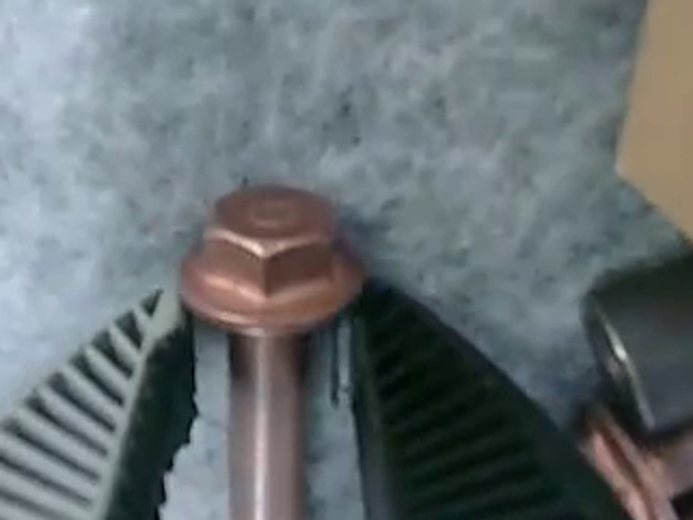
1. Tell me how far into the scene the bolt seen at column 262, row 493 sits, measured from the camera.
Approx. 126 mm.
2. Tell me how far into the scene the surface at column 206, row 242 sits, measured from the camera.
Approx. 110 mm.
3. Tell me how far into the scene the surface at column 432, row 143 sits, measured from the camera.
Approx. 121 mm.
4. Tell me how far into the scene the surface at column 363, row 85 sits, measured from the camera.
Approx. 117 mm.
